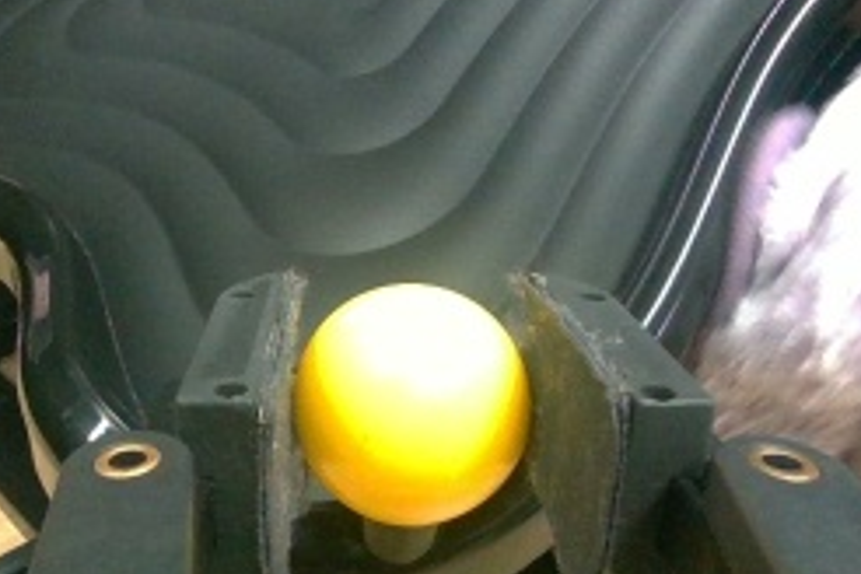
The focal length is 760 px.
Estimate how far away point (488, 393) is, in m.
0.083
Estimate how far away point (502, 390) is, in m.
0.085
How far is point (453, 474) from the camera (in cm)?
8.1
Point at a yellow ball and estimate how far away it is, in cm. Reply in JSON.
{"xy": [407, 390], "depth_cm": 7.9}
